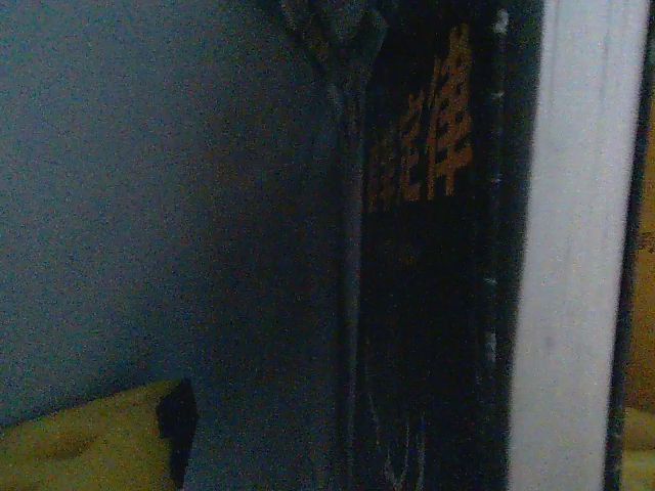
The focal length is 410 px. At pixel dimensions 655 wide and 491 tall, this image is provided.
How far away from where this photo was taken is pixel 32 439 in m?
0.07

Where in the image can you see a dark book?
(430, 257)

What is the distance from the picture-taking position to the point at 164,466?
7.9 cm

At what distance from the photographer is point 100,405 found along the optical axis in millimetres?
76

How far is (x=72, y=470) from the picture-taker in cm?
5.7

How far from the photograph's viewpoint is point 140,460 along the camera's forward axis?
0.229ft
